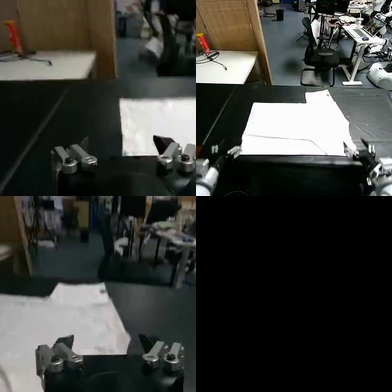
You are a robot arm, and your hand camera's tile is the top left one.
Please report the distance between the lens and pixel column 43, row 78. Roughly is fine. Answer in a sentence.
From the look of it, pixel column 43, row 78 is 813 millimeters from the camera.
What's the range from the camera to pixel column 152, row 95? Roughly is fine. Answer in a sentence.
Pixel column 152, row 95 lies at roughly 571 millimeters from the camera.
Depth to pixel column 133, row 102, please. Roughly is fine. Answer in a sentence.
Seen from the camera, pixel column 133, row 102 lies at a depth of 539 millimeters.
With pixel column 57, row 141 as zero, what's the depth of pixel column 73, row 60? Roughly is fine. Answer in a sentence.
Along the optical axis, pixel column 73, row 60 is offset behind pixel column 57, row 141 by 670 millimeters.
How far would I have to move to get from pixel column 57, row 141 to pixel column 43, row 78 in a straight line? Roughly is fine. Answer in a sentence.
A straight line from pixel column 57, row 141 to pixel column 43, row 78 would be 463 millimeters long.
